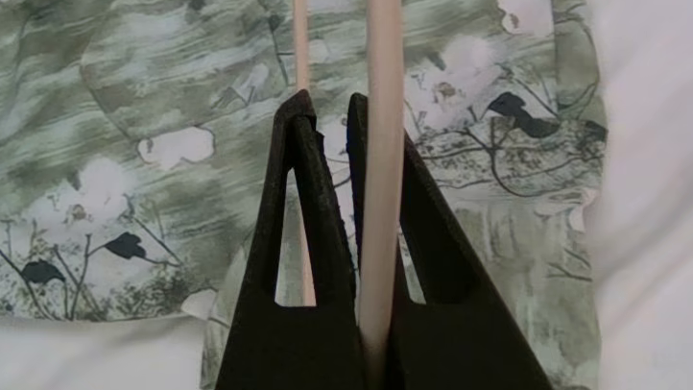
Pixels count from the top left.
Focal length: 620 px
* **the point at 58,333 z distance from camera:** 32 cm
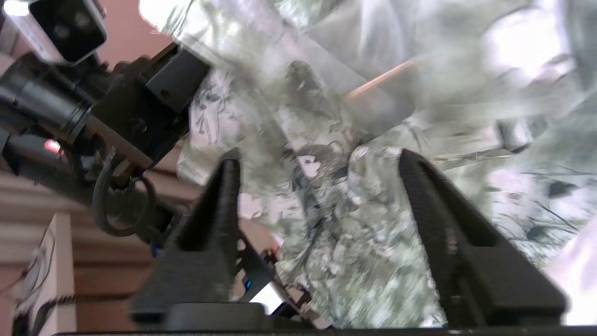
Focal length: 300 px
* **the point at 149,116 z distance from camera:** 21 cm
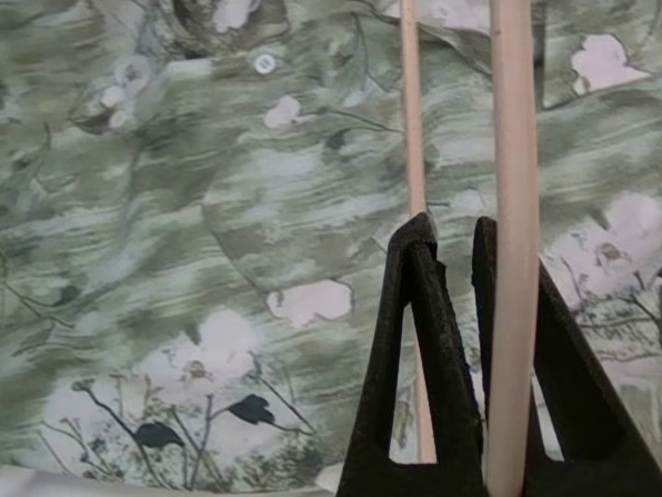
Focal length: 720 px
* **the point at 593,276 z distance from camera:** 33 cm
